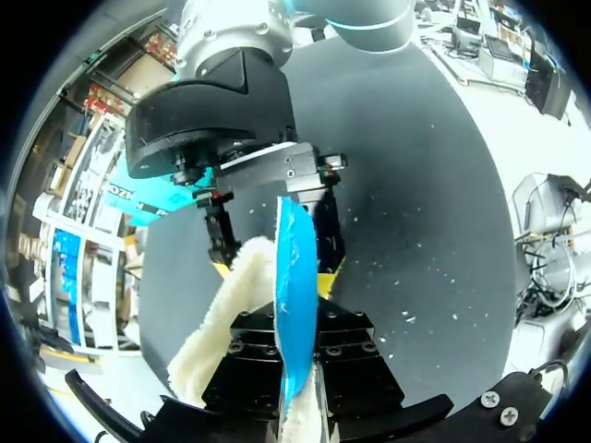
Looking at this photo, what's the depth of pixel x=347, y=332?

7.7 cm

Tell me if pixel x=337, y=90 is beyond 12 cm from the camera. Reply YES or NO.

YES

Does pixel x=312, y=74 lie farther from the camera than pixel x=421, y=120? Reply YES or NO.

YES

